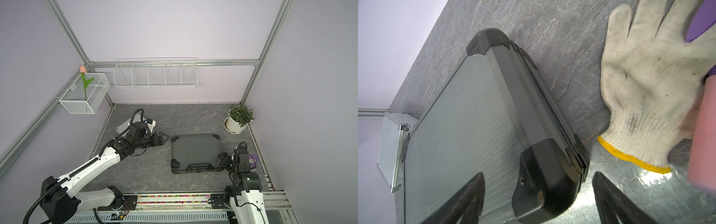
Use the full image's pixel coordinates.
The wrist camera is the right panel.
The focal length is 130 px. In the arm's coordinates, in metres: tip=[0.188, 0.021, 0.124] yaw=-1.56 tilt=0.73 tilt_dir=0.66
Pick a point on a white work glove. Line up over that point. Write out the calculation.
White work glove: pixel (648, 87)
Going straight down, the gripper lands at: (538, 180)
Error right in the image: about 0.092 m
Error up in the image: about 0.080 m
Image right, in the arm's axes = (cos(yaw), sin(yaw)) = (cos(-1.56), sin(-1.56)) = (0.011, -1.000)
Image up, in the arm's axes = (-sin(yaw), cos(yaw)) = (1.000, 0.011)
Move = error right * image right + error up * image up = 0.092 * (0.011, -1.000) + 0.080 * (1.000, 0.011) = (0.081, -0.091) m
Target = tip + move = (0.188, 0.021) + (0.081, -0.091) = (0.269, -0.070) m
Length of the move = sqrt(0.081^2 + (-0.091)^2) = 0.122 m
Lined up already (within 0.02 m)? 0.122 >= 0.02, so no
